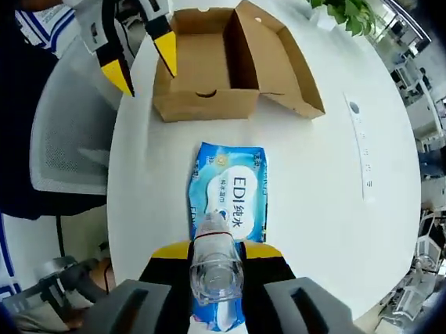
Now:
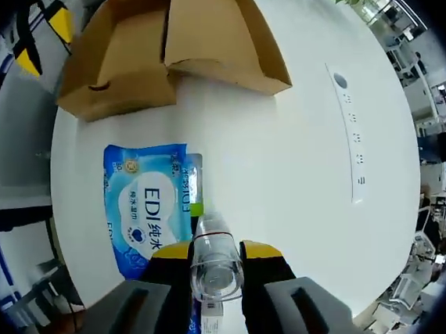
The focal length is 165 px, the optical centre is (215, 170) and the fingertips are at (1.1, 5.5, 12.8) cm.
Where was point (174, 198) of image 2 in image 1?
[255, 186]
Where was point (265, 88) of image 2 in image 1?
[307, 114]
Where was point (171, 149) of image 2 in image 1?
[253, 150]
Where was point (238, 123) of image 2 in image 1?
[289, 137]
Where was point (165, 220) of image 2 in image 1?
[248, 202]
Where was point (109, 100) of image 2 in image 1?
[204, 106]
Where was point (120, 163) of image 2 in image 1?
[213, 157]
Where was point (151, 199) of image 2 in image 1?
[239, 186]
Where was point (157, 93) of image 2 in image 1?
[243, 108]
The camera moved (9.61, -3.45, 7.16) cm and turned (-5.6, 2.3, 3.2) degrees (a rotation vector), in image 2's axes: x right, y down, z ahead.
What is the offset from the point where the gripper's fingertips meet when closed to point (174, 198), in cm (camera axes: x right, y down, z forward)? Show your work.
Match in image 1: (255, 186)
Lens distortion: small
Without the rotation = (255, 186) rotated by (5.6, -2.3, -3.2) degrees = (248, 168)
Parallax in x = 248 - 174 = 74 px
Pixels from centre = 248 - 215 = 33 px
Depth = (focal length * move right - pixels from centre * move ahead) / parallax = (165 * 9.61 - 33 * 7.16) / 74 = (1585.65 - 236.28) / 74 = 1349.37 / 74 = 18.2 cm
Right of the camera ~ -4.7 cm
Down from the camera ~ 3.2 cm
Offset = (right, down, depth) - fingertips = (-4.7, 3.2, 18.2) - (1.1, 5.5, 12.8) = (-5.8, -2.3, 5.4) cm
Would the fingertips close on that exact spot? no
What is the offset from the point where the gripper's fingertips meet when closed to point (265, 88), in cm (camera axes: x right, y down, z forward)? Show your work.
Match in image 1: (307, 114)
Lens distortion: too large to triangulate
Depth ~ 19.2 cm
Right of the camera ~ 6.6 cm
Down from the camera ~ -10.7 cm
Offset = (right, down, depth) - fingertips = (6.6, -10.7, 19.2) - (1.1, 5.5, 12.8) = (5.5, -16.2, 6.4) cm
Would the fingertips close on that exact spot? no
